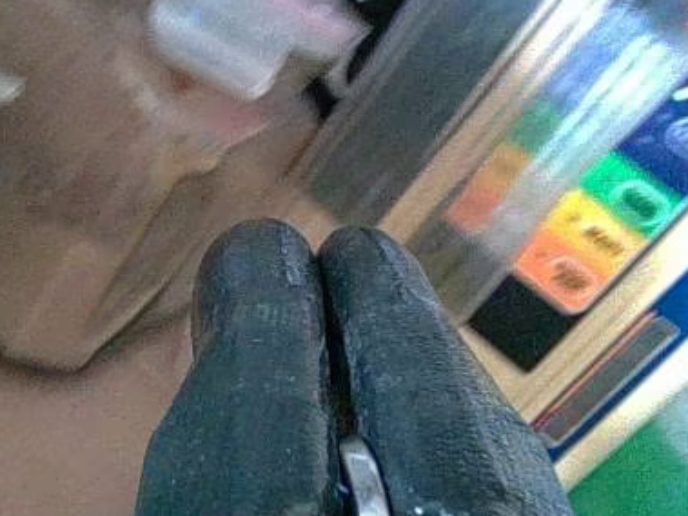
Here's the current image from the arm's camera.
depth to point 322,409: 2.5 inches
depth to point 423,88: 9.8 inches
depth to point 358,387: 2.7 inches
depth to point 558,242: 11.8 inches
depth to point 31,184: 8.0 inches
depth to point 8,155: 8.0 inches
